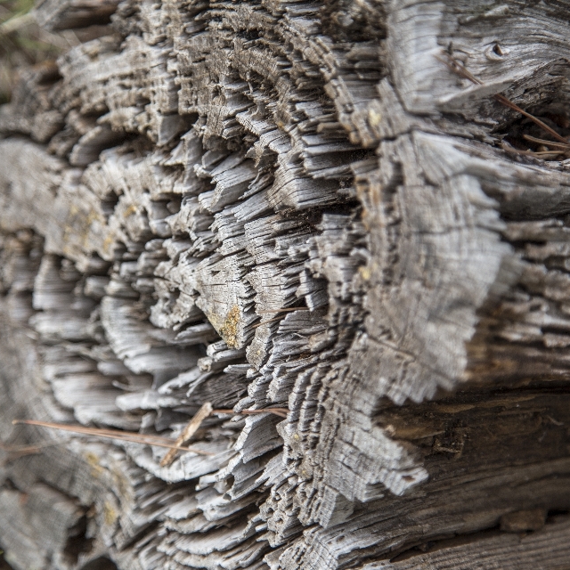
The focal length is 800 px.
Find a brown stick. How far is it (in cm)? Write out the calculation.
Location: (112, 435)
Opposite edges: (14, 419), (212, 453)
Span in pixels = sqrt((212 - 14)^2 + (453 - 419)^2) = 201 px
Physical span ≈ 7.0 cm
Distance = focal length * physical span / span in pixels = 800 * 7.0 / 201 = 27.9 cm
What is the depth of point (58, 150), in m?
0.316
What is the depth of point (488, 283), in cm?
19.3
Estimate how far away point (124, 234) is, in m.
0.284
